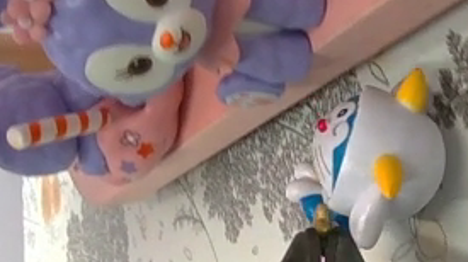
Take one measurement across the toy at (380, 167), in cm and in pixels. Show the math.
Actual size ≈ 2.8 cm
Opposite edges: (335, 108), (416, 213)
Apparent size = √((416 - 335)² + (213 - 108)²) = 133 px
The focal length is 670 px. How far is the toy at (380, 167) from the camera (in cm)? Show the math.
Depth = focal length × actual size / apparent size = 670 × 2.8 / 133 = 14.1 cm
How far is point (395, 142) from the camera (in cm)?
13.3
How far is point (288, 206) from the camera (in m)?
0.213
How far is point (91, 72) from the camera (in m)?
0.121
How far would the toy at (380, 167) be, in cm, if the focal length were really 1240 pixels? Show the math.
Depth = focal length × actual size / apparent size = 1240 × 2.8 / 133 = 26.1 cm
